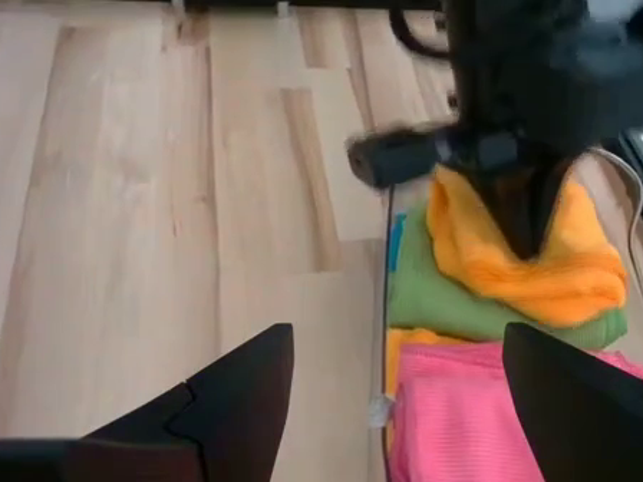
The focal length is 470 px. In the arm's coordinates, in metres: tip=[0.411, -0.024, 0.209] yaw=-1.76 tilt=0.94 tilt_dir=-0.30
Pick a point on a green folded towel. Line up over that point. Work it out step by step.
Green folded towel: at (452, 300)
Where the gripper would land: (328, 475)
Offset right in the image ≈ 0.067 m
Offset up in the image ≈ 0.090 m
Image right, in the arm's axes = (cos(yaw), sin(yaw)) = (cos(-1.76), sin(-1.76)) = (-0.188, -0.982)
Image up, in the arm's axes = (-sin(yaw), cos(yaw)) = (0.982, -0.188)
Move = offset right × image right + offset up × image up = 0.067 × (-0.188, -0.982) + 0.090 × (0.982, -0.188) = (0.076, -0.083) m
New position = tip + move = (0.411, -0.024) + (0.076, -0.083) = (0.487, -0.107) m
Length of the move = √(0.076² + (-0.083)²) = 0.113 m
Lined up to begin with (within 0.02 m)? 0.113 ≥ 0.02, so no
